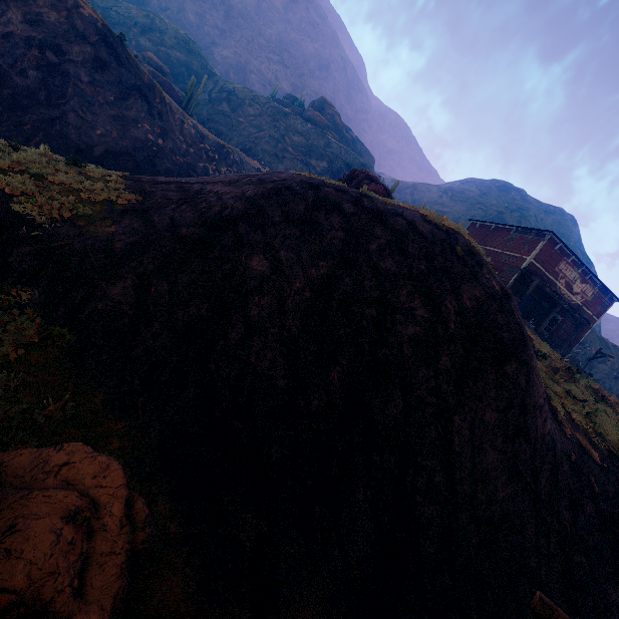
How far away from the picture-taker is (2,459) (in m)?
3.51

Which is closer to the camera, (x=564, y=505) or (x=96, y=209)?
(x=564, y=505)

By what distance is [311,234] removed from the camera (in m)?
11.0

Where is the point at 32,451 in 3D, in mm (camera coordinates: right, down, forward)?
(-3205, 1645, 3701)

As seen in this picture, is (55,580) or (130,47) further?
(130,47)

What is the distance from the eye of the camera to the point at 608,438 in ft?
35.2

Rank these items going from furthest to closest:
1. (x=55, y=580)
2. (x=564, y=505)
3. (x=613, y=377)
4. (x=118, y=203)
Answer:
(x=613, y=377) → (x=118, y=203) → (x=564, y=505) → (x=55, y=580)

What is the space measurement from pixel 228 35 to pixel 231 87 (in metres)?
31.8

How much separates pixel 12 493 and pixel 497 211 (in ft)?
235

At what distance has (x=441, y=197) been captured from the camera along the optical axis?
65.9 metres

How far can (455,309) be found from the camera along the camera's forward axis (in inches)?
360

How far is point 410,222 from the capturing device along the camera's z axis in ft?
37.3

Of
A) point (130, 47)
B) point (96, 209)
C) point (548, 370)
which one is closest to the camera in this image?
point (96, 209)

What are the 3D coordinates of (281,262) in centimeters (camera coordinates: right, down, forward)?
(-86, -147, 990)

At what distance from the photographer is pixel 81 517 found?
3.17 m

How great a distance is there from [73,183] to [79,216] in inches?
88.8

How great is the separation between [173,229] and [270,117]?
4797 cm

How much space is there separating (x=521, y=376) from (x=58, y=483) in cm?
987

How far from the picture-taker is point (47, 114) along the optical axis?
18.6 meters

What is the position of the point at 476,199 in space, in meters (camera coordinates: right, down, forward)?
(32.77, -21.78, 63.26)

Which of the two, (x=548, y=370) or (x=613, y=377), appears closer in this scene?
(x=548, y=370)

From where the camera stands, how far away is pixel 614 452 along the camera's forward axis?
10.3 meters

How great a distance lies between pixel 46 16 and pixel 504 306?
29.8 meters
